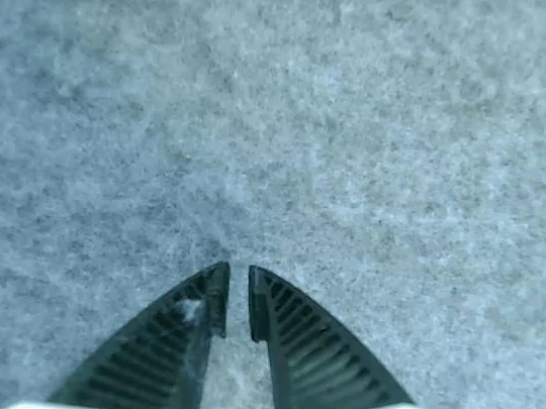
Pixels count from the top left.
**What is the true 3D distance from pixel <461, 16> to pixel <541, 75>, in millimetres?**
Roughly 33 millimetres.

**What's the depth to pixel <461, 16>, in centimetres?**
Roughly 15 centimetres.

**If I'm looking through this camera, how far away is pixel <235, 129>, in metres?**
Roughly 0.14 metres.

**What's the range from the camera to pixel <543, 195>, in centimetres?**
Roughly 15 centimetres.

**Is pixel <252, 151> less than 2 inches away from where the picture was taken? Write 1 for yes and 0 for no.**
0

